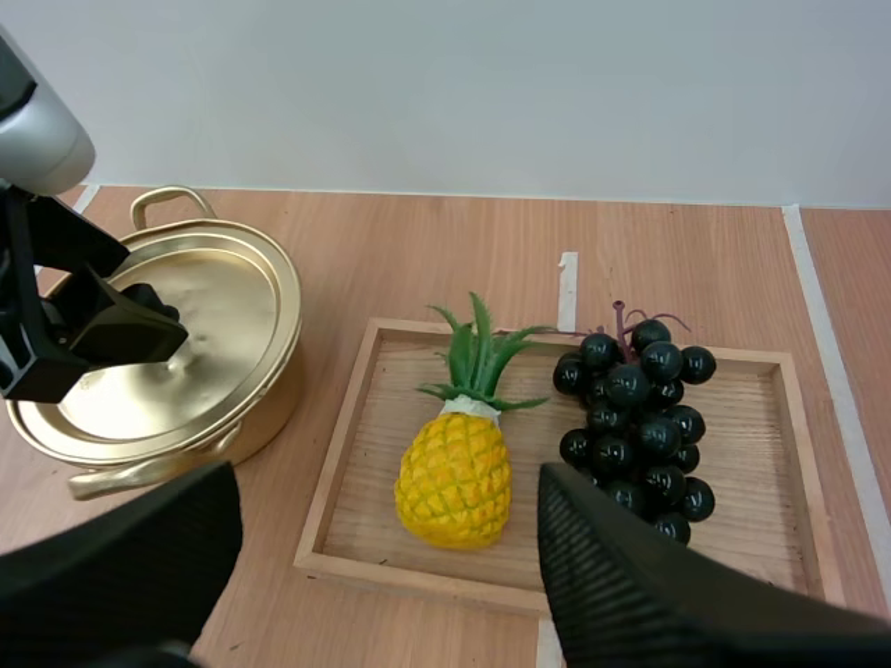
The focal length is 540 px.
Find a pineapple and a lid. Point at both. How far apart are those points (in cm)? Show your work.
Pineapple: pixel (453, 486), depth ≈ 24.7 cm
Lid: pixel (230, 281), depth ≈ 32.7 cm
Offset in the image plane ≈ 17.0 cm
Depth offset = 32.7 - 24.7 = 8.0 cm
Distance = √(offset in the image plane² + depth offset²) = √(17.0² + 8.0²) = 18.8 cm
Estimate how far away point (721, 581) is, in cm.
6.7
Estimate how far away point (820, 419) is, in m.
0.313
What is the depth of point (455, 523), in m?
0.243
